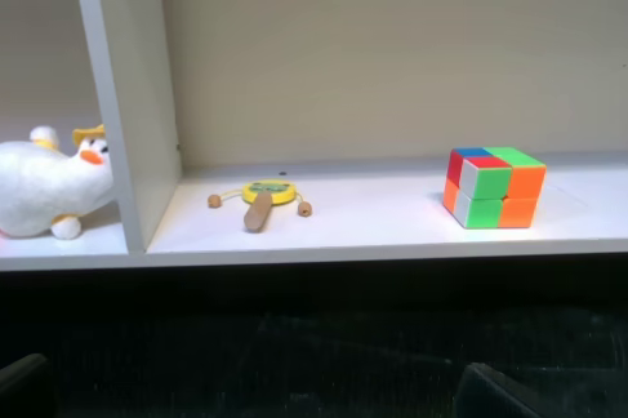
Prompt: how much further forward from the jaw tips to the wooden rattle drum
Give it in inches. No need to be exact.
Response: 11

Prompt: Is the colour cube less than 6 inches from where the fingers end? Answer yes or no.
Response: no

